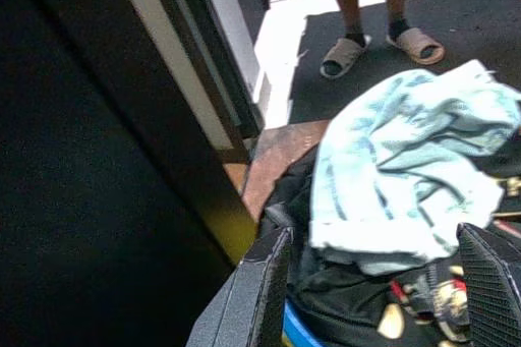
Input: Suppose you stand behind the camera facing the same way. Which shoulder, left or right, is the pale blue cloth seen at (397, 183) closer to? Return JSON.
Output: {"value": "right"}
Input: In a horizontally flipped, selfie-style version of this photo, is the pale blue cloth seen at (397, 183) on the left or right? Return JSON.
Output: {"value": "left"}
